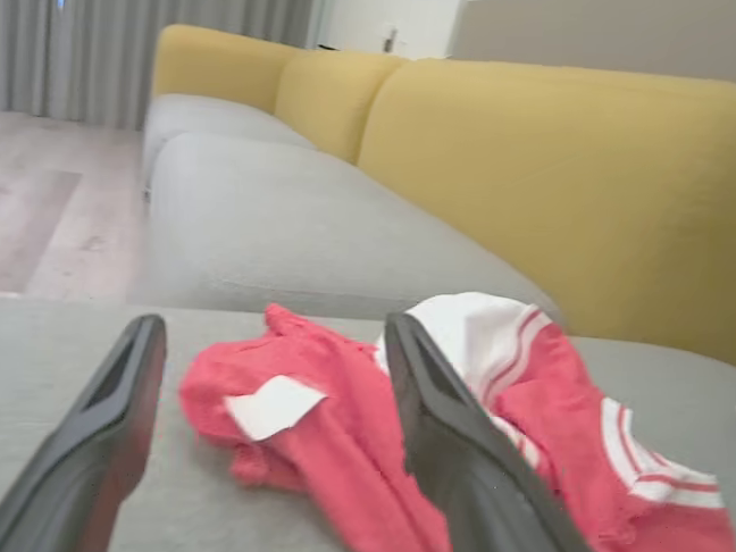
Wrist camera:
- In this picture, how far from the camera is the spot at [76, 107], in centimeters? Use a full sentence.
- Measured from the camera, the spot at [76, 107] is 321.7 cm away.
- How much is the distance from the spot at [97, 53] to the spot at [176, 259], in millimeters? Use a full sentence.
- The segment joining the spot at [97, 53] and the spot at [176, 259] has a length of 3126 mm.
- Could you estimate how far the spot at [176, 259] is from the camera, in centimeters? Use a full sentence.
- The spot at [176, 259] has a depth from the camera of 70.5 cm.
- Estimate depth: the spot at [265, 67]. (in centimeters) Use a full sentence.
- The range from the camera to the spot at [265, 67] is 271.0 cm.
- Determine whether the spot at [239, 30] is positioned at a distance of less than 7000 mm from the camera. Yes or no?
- Yes.
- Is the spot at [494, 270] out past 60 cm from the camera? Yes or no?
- Yes.
